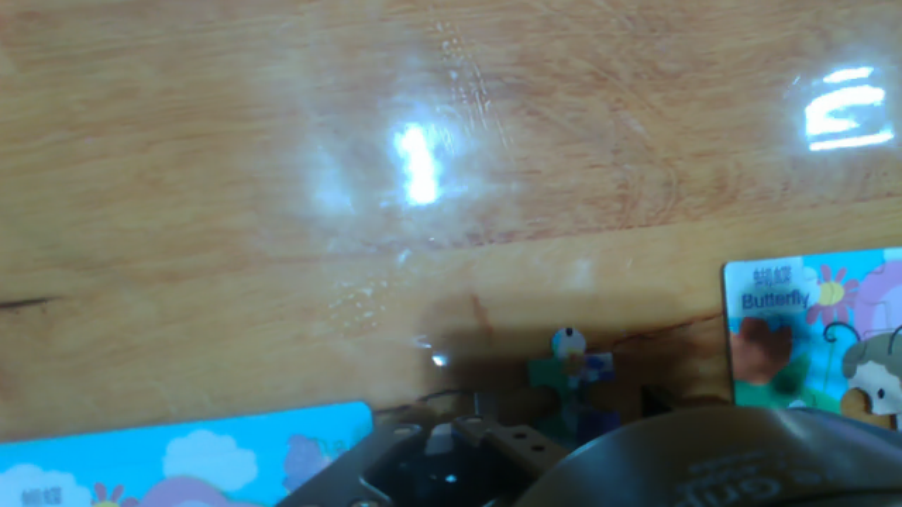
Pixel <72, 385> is 0 millimetres above the table.
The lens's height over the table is 231 millimetres.
